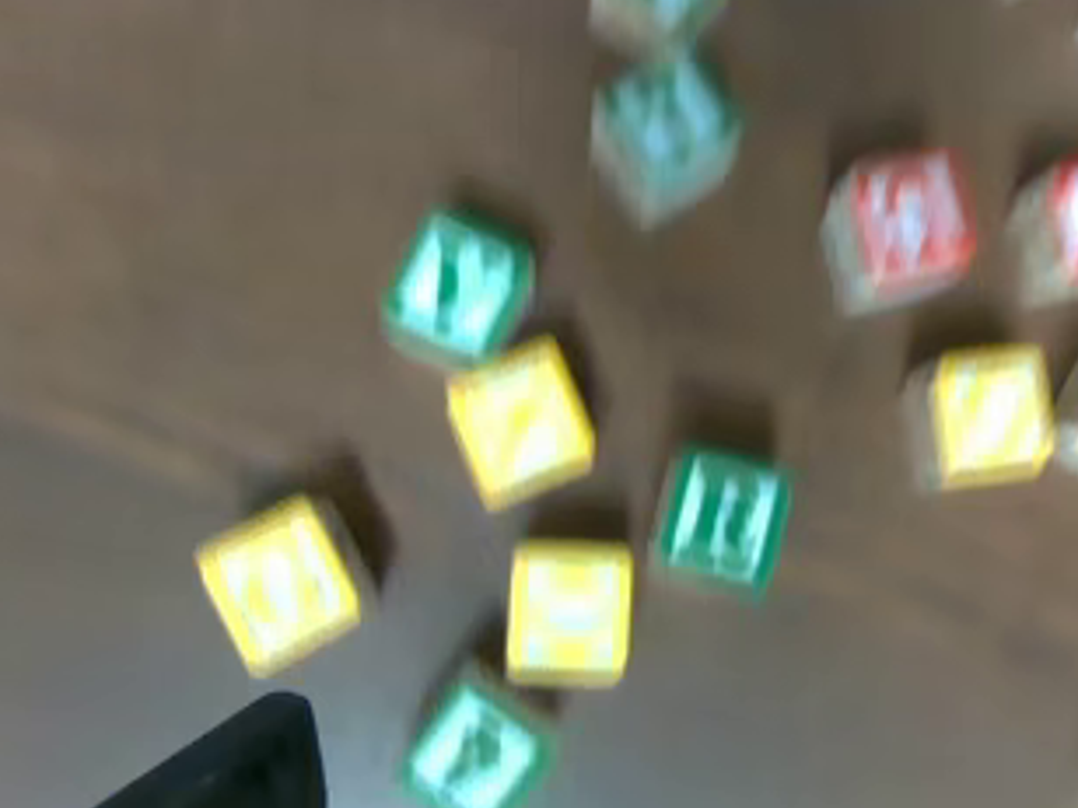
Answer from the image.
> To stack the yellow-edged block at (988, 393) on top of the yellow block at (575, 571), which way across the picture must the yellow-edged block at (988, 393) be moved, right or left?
left
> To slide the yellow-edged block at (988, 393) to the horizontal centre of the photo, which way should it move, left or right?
left
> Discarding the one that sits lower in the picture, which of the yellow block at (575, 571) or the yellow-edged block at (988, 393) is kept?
the yellow-edged block
